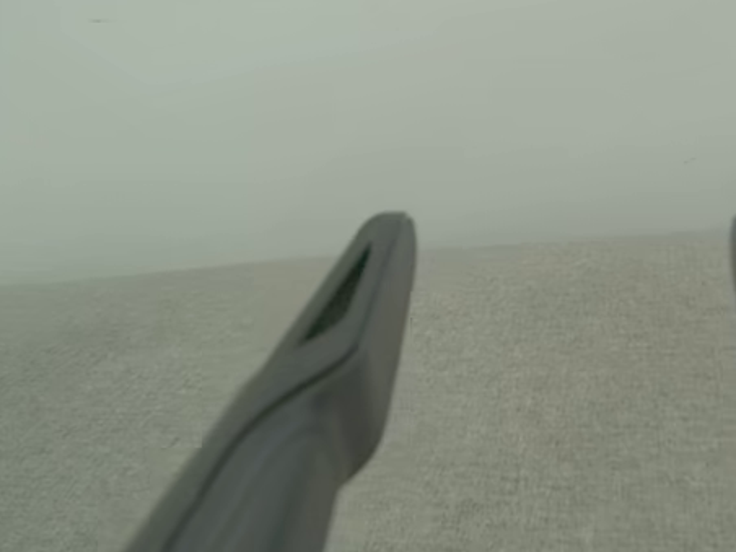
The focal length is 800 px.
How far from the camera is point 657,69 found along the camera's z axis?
0.578 metres

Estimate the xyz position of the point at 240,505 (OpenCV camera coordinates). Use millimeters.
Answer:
(-10, 19, 74)

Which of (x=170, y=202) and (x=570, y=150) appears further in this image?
(x=170, y=202)

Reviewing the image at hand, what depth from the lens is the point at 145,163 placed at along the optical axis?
2.594 feet

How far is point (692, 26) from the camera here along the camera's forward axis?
55.1cm

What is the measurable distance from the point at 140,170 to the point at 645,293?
21.13 inches

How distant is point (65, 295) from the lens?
2.039 feet

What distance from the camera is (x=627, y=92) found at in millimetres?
594

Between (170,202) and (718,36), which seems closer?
(718,36)

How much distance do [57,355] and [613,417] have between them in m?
0.334

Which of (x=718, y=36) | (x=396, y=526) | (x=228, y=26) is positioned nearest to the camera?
(x=396, y=526)

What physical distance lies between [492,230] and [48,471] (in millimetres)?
399

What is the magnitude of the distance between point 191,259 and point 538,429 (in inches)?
21.94

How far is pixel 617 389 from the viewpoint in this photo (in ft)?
1.106

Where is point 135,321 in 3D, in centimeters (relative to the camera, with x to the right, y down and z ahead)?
(-13.7, 2.6, 53.9)

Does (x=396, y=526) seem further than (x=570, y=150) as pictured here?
No

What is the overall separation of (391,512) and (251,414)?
0.246 meters

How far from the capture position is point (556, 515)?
0.289 metres

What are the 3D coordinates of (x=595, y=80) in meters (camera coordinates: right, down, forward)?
(0.175, -0.153, 0.599)

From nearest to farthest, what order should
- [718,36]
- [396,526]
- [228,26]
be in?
1. [396,526]
2. [718,36]
3. [228,26]

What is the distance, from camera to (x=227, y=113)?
0.733 meters

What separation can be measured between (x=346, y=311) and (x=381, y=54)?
1.922 feet

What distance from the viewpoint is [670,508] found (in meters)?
0.274
